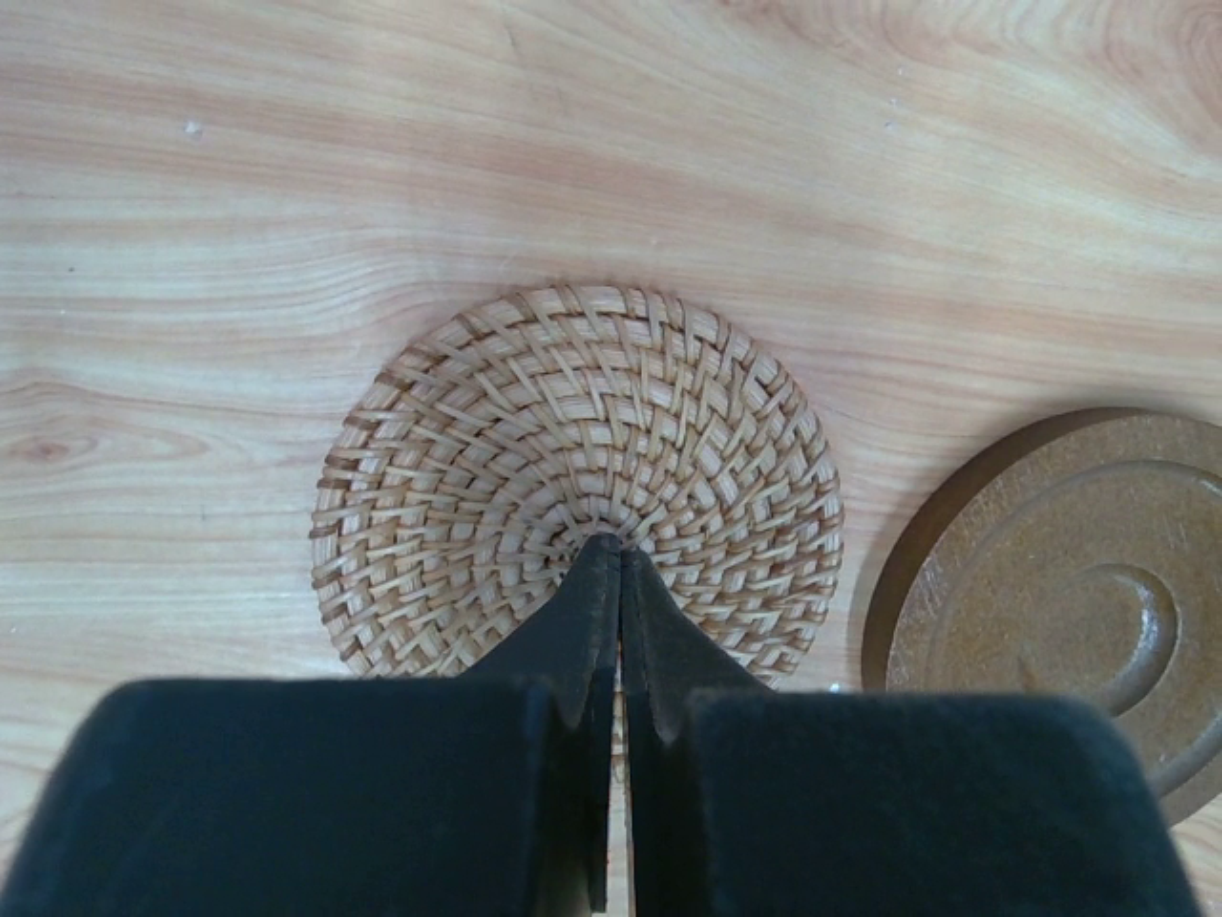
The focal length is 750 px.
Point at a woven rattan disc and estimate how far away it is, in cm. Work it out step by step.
Position in the image: (562, 415)
Edges: (320, 477), (836, 487)
Apparent size = √((836 − 320)² + (487 − 477)²) = 516 px
True size ≈ 10.3 cm
Depth = focal length × true size / apparent size = 750 × 10.3 / 516 = 15.0 cm
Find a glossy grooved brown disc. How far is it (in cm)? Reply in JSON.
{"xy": [1058, 572], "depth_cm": 16.4}
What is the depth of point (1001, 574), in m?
0.162
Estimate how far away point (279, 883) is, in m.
0.029
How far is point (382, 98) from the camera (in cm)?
13.0
